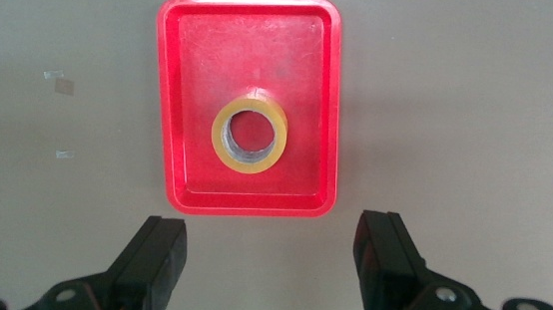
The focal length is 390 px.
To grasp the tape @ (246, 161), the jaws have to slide left.
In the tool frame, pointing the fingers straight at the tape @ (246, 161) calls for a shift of 63 millimeters left and 82 millimeters down.
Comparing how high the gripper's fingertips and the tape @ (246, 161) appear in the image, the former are lower.
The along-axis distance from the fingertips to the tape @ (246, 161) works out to 408 millimeters.
